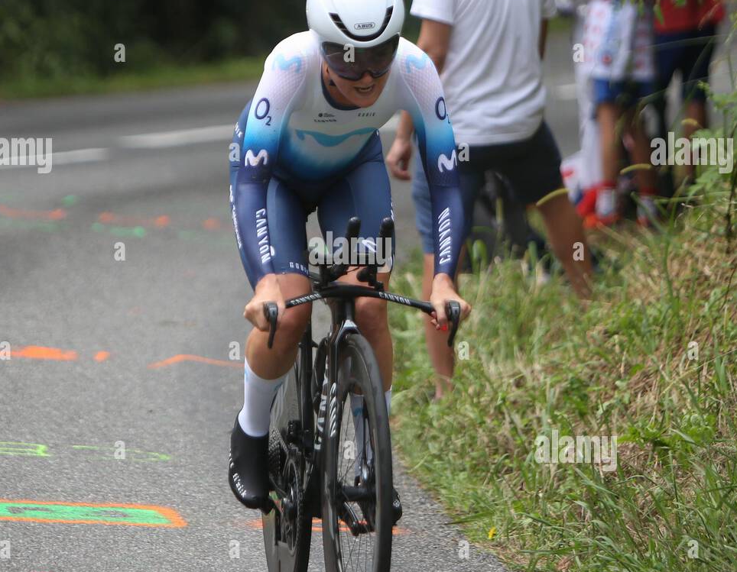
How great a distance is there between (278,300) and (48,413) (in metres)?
4.98

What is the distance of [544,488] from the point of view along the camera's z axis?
11238mm

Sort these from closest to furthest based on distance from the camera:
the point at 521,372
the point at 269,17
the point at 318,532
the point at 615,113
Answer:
1. the point at 318,532
2. the point at 521,372
3. the point at 615,113
4. the point at 269,17

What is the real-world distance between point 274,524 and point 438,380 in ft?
11.5

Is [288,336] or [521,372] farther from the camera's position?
[521,372]

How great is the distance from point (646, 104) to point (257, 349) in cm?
815

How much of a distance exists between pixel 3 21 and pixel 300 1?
7277 millimetres

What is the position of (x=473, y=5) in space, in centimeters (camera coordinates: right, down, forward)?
(48, -128, 1382)

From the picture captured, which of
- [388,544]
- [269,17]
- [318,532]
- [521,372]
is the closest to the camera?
[388,544]

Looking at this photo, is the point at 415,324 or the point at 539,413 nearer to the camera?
the point at 539,413

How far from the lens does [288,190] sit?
1024cm

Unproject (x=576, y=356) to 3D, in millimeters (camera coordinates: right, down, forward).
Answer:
(897, 303, 13084)

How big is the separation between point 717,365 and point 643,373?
3.71 feet

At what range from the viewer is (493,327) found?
14512mm

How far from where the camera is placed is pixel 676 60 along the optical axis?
716 inches

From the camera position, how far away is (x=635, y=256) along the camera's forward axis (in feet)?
47.2

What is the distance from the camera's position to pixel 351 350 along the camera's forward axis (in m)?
8.95

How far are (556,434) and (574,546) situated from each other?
5.12ft

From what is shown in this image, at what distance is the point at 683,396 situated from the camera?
11.4 m

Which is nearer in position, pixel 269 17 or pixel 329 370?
pixel 329 370

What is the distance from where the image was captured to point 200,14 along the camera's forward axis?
4605 centimetres

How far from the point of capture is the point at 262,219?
933 cm

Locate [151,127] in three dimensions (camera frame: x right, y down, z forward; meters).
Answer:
(-2.25, -1.64, 31.49)
